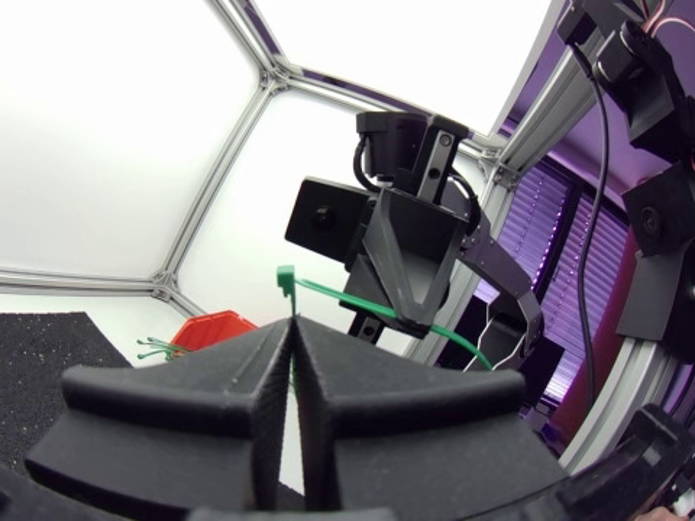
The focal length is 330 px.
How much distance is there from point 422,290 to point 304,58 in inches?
33.23

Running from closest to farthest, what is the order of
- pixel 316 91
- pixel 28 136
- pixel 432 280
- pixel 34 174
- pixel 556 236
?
pixel 432 280
pixel 28 136
pixel 34 174
pixel 316 91
pixel 556 236

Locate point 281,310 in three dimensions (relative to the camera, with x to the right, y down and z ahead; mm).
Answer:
(-172, 134, 855)

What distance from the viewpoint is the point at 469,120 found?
0.707 metres

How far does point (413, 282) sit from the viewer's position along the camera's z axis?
0.128m

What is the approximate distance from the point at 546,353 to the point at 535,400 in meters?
0.280

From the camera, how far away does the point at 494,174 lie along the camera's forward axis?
75.5 centimetres

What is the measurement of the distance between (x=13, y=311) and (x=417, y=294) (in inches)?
25.60

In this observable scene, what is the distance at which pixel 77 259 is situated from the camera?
1.845ft

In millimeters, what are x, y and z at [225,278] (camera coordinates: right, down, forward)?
(-343, 55, 882)

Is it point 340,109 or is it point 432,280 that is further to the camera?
point 340,109

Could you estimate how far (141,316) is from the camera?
68.8 centimetres

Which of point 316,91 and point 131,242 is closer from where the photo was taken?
point 131,242

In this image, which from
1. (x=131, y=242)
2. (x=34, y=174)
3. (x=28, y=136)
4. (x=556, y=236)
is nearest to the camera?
(x=28, y=136)

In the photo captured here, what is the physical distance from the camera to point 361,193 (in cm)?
20.4

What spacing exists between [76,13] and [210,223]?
27.20 inches

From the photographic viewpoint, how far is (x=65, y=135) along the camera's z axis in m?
0.405

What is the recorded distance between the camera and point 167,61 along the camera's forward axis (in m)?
0.537

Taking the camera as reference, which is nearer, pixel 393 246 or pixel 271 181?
pixel 393 246

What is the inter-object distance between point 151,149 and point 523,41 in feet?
2.621

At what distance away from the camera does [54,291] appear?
48.6 centimetres

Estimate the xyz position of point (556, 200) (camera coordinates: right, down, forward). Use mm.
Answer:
(1840, -466, 2402)

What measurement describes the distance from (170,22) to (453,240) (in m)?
0.714
